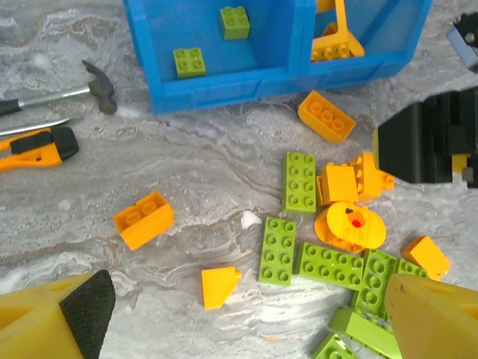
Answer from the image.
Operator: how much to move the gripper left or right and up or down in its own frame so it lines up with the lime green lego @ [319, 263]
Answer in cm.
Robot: The sideways and vertical offset from the gripper's axis to the lime green lego @ [319, 263] is 7.1 cm right and 12.3 cm down.
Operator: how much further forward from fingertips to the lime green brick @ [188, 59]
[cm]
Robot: The lime green brick @ [188, 59] is 28.7 cm ahead.
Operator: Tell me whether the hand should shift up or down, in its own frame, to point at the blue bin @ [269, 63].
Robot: For pointing at the blue bin @ [269, 63], the required vertical shift in the gripper frame is up.
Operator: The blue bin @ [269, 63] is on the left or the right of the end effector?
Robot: For the blue bin @ [269, 63], it's right.
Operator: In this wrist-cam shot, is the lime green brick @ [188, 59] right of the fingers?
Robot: No.
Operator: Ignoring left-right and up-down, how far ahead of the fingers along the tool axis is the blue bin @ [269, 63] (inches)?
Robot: Something like 11.4 in.
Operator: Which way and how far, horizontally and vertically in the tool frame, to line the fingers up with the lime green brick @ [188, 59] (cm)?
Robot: The alignment correction needed for the lime green brick @ [188, 59] in the gripper's frame is 6.6 cm left and 5.2 cm up.
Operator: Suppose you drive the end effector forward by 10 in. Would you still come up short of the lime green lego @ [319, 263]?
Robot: No.
